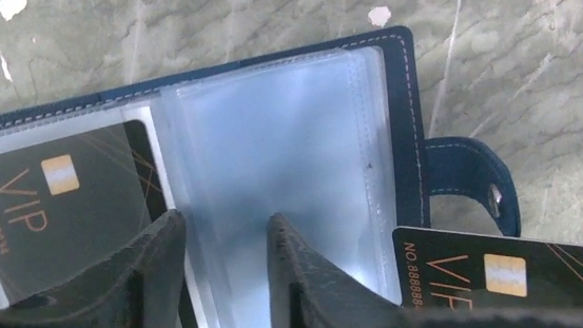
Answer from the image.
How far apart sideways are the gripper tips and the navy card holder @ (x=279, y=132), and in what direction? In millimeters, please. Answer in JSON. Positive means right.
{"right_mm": 17}
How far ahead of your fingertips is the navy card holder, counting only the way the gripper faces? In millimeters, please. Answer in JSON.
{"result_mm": 16}
